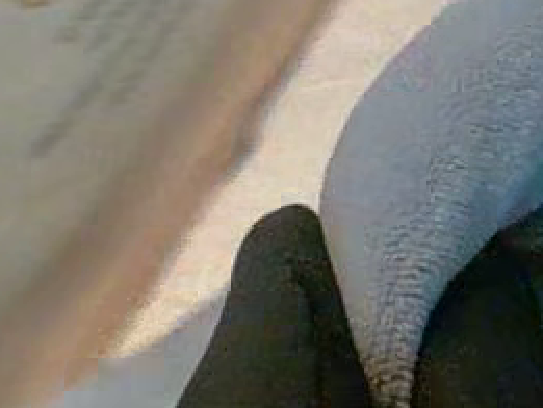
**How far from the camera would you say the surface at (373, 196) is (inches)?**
2.9 inches

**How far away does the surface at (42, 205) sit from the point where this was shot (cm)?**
63.5 centimeters

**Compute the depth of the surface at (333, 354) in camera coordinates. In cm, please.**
6.8 centimeters

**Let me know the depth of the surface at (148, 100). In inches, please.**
27.5 inches

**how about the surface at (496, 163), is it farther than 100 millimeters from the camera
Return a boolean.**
False

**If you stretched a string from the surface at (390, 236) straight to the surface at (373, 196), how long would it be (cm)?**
0.4 centimeters

